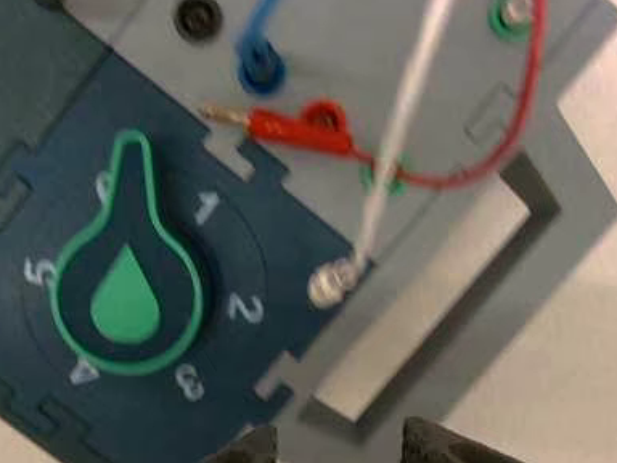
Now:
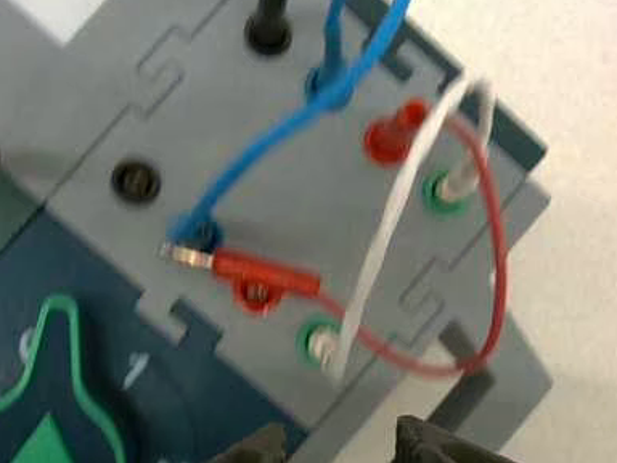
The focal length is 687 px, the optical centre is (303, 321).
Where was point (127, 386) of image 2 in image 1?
[201, 222]
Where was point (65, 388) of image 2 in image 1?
[142, 219]
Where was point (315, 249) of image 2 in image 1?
[378, 81]
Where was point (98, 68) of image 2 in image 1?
out of view
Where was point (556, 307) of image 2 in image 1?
out of view
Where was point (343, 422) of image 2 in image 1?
[408, 254]
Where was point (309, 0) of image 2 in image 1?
out of view
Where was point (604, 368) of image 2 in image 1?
out of view
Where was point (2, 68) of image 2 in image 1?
out of view
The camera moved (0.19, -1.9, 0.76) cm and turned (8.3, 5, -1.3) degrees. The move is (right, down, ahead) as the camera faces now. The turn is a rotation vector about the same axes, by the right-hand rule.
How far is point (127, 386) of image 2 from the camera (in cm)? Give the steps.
Same point in image 1: (201, 222)
Lens distortion: small
Without the rotation = (201, 222) rotated by (-8.3, -5, 1.3) degrees = (141, 318)
Disparity in y = 318 − 386 = -68 px
Pixels from centre = 318 − 321 = -3 px
Depth = (focal length × move down − pixels from centre × move ahead) ÷ disparity = (687 × (-1.9) − (-3) × 0.76) ÷ (-68) = (-1305.3 − (-2.28)) ÷ (-68) = -1303.02 ÷ (-68) = 19.2 cm
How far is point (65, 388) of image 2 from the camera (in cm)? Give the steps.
Same point in image 1: (142, 219)
Lens distortion: small
Without the rotation = (142, 219) rotated by (-8.3, -5, 1.3) degrees = (81, 314)
Disparity in y = 314 − 388 = -74 px
Pixels from centre = 314 − 321 = -7 px
Depth = (focal length × move down − pixels from centre × move ahead) ÷ disparity = (687 × (-1.9) − (-7) × 0.76) ÷ (-74) = (-1305.3 − (-5.32)) ÷ (-74) = -1299.98 ÷ (-74) = 17.6 cm
